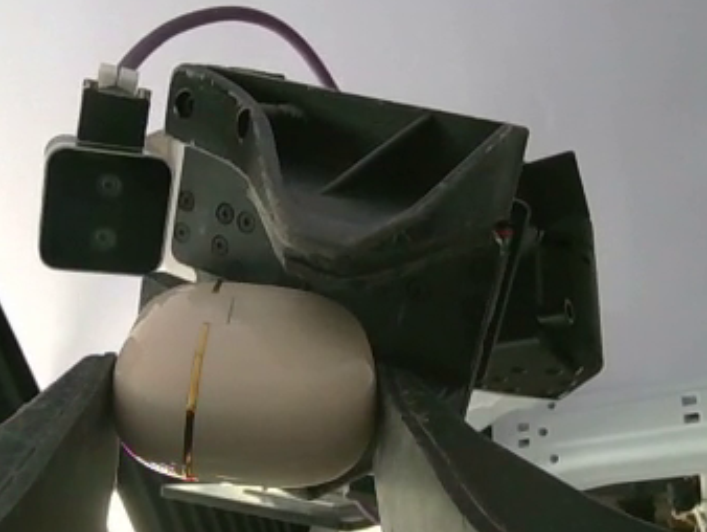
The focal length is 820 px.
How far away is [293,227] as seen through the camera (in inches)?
5.41

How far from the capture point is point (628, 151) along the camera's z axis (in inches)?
28.34

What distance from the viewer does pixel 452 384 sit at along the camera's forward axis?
0.685 feet

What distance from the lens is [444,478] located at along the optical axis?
0.091m

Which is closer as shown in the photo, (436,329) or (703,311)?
(436,329)

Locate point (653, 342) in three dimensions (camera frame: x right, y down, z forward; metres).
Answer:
(0.281, 0.073, 0.807)

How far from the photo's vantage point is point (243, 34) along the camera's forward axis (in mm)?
715

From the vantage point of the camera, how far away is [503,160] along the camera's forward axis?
0.597 feet

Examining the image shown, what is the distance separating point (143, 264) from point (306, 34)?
479 millimetres

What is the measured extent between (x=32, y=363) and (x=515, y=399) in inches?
28.79

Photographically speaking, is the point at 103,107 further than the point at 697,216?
No

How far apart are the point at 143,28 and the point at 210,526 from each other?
318.1 cm

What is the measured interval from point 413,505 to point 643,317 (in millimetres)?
738

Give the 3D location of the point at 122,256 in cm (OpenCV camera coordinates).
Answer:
(-7.9, -0.3, 27.3)

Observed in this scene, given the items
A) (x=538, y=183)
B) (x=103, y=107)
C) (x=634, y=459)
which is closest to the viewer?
(x=103, y=107)

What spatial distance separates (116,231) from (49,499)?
0.186 metres

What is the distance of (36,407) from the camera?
4.37 inches

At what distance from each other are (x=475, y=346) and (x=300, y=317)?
0.264 ft

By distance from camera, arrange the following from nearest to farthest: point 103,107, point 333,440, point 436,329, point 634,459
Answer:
point 333,440, point 436,329, point 103,107, point 634,459

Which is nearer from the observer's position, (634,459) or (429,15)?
(634,459)

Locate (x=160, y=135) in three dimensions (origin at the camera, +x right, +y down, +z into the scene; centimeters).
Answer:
(-6.5, -4.4, 26.8)

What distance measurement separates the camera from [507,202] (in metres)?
0.190

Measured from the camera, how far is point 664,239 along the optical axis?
2.474 feet
